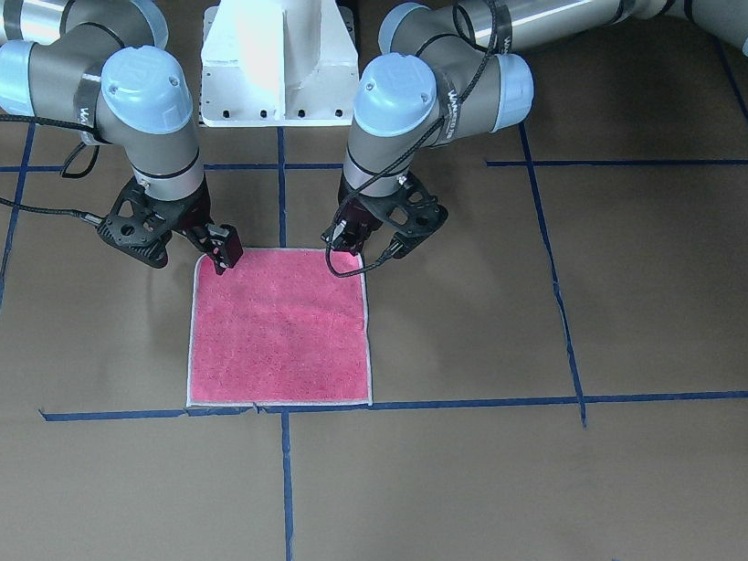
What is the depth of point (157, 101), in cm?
57.2
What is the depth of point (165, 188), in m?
0.682
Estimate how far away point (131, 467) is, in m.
0.794
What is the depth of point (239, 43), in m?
1.013
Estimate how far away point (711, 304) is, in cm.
92.6
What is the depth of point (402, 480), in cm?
80.1
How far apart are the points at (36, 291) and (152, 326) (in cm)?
17.2
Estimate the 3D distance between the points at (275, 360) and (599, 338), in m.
0.456
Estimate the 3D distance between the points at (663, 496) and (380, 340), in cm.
41.4
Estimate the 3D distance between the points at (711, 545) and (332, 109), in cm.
81.7
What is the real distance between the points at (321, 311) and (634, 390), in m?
0.442
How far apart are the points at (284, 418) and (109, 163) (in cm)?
49.1
